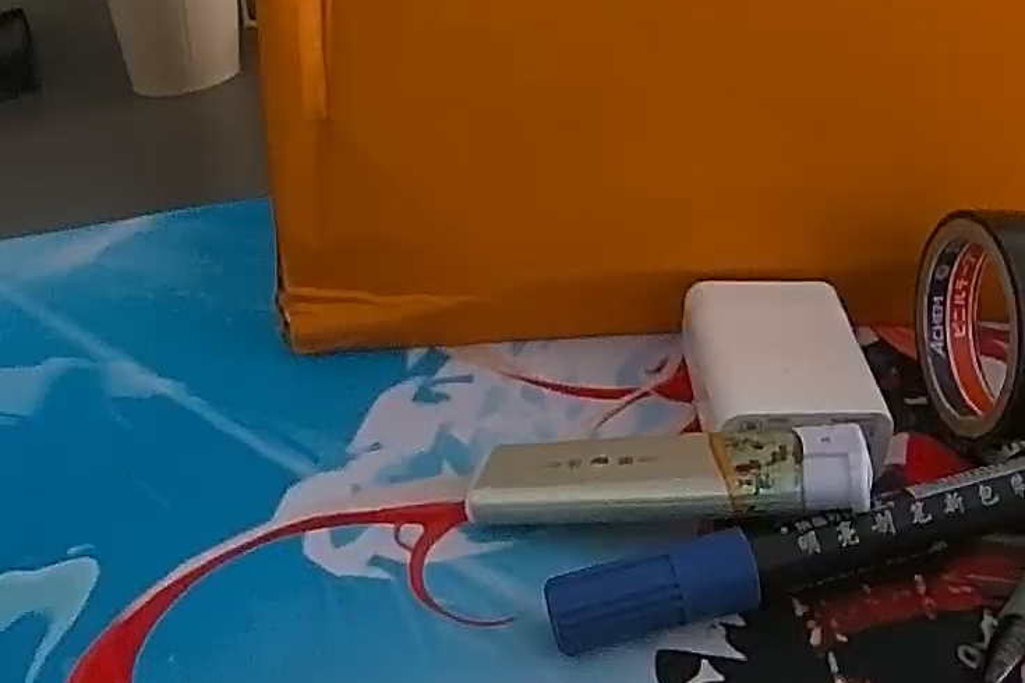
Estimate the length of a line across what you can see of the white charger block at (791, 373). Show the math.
Real size ≈ 4.2 cm
Opposite edges: (691, 372), (874, 375)
Size in pixels = √((874 - 691)² + (375 - 372)²) = 183 px
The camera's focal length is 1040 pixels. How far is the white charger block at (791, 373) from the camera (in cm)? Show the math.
Distance = focal length · real size / size in pixels = 1040 · 4.2 / 183 = 23.9 cm
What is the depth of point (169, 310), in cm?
29.5
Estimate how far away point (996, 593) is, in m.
0.20
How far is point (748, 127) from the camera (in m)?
0.23
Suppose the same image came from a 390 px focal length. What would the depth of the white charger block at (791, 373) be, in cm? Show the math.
Distance = focal length · real size / size in pixels = 390 · 4.2 / 183 = 9.0 cm
